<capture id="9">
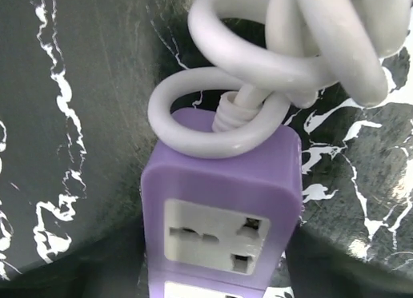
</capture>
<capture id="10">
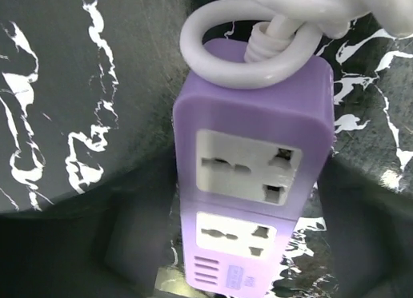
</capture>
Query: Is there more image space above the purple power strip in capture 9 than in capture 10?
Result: yes
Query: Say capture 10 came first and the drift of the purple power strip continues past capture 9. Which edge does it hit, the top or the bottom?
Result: the bottom
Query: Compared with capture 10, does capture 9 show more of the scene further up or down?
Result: up
